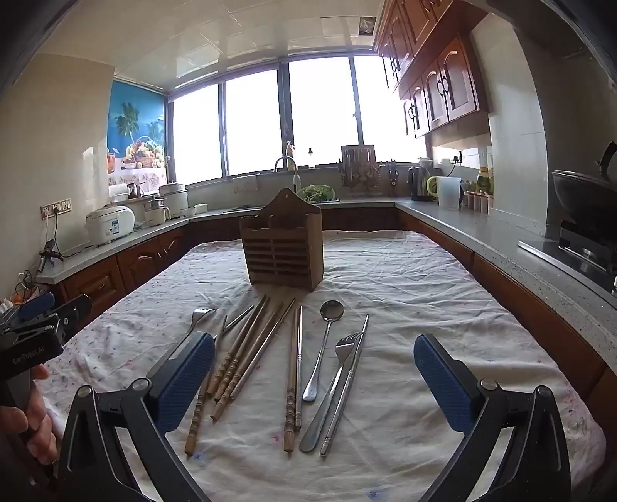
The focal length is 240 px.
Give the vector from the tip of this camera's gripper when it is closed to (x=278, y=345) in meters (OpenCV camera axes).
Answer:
(-0.046, 0.066, 0.161)

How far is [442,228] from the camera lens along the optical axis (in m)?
0.681

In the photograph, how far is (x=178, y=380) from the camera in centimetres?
6.9

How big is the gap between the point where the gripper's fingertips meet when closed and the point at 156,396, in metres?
0.090

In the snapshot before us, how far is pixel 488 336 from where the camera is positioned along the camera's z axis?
0.241 metres

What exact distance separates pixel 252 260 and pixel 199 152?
7.447 ft

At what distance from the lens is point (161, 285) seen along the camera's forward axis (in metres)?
0.499

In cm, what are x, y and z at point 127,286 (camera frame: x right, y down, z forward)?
(-98.2, 11.3, 96.9)

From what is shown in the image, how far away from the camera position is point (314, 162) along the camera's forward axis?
1985mm

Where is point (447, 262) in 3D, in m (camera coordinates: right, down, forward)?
(0.313, -0.007, 0.495)

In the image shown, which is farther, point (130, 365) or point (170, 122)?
point (170, 122)

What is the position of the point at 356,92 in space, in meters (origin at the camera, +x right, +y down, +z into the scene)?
(0.393, -1.588, 1.752)

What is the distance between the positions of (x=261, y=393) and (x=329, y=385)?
0.069 metres

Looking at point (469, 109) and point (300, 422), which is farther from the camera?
point (469, 109)

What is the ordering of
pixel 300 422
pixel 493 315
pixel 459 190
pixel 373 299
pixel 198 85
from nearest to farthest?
pixel 300 422 → pixel 493 315 → pixel 373 299 → pixel 459 190 → pixel 198 85

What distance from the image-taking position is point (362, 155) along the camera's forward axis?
5.314ft

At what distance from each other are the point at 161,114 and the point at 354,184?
2.226 meters

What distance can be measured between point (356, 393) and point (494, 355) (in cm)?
17.5

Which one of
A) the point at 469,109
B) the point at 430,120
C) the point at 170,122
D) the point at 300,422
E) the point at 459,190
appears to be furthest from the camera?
the point at 170,122

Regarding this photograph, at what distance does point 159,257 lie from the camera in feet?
4.076

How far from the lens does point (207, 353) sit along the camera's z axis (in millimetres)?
96

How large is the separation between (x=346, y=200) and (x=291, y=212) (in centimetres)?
109.3

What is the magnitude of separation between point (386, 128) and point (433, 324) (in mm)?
2108

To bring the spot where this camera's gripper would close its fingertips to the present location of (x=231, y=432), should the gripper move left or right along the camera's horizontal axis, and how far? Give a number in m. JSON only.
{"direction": "left", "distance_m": 0.074}

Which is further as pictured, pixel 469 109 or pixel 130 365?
pixel 469 109

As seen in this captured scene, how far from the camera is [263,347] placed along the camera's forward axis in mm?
282

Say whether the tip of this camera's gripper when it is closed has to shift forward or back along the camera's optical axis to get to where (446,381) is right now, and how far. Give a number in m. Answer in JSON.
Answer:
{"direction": "back", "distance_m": 0.056}
